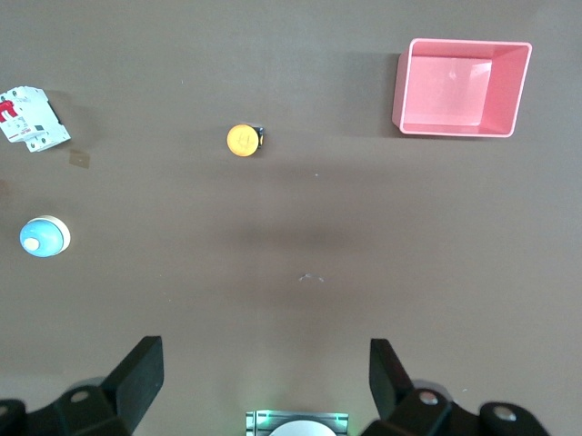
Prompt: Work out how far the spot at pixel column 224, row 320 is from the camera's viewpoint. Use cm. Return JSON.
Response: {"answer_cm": 61.0}

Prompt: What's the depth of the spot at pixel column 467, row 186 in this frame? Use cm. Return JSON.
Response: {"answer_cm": 53.3}

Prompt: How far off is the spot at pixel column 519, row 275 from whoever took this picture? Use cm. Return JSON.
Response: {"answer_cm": 58.0}

